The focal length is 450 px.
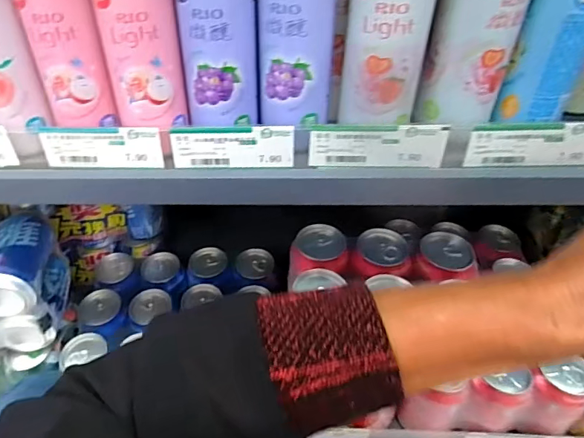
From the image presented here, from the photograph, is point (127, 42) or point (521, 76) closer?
point (127, 42)

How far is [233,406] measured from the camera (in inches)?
7.68

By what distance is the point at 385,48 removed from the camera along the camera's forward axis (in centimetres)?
31.4

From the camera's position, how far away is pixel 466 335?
19.3 cm

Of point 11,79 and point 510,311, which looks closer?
point 510,311

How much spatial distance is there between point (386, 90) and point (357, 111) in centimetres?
2.8

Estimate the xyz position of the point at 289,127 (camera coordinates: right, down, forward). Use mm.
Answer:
(-3, -69, 339)

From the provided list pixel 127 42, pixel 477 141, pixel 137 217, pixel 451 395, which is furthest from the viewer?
pixel 137 217

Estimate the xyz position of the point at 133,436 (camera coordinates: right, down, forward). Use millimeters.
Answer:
(-63, 86, 180)

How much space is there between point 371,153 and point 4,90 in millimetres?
287

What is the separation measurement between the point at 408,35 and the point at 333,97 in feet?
0.267

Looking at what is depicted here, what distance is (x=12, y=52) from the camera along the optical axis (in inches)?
12.05

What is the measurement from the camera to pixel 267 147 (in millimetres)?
347

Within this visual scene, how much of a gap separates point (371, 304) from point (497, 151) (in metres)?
0.214

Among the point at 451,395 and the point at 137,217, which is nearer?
the point at 451,395

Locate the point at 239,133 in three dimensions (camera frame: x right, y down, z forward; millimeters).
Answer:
(-40, -66, 339)

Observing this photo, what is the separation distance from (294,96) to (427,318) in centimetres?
20.1

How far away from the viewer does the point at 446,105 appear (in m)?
0.360

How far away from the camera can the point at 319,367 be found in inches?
7.76

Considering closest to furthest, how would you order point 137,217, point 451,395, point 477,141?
point 477,141 → point 451,395 → point 137,217

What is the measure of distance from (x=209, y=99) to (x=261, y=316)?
187 millimetres

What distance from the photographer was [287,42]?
0.311m

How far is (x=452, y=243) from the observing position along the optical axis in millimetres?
503
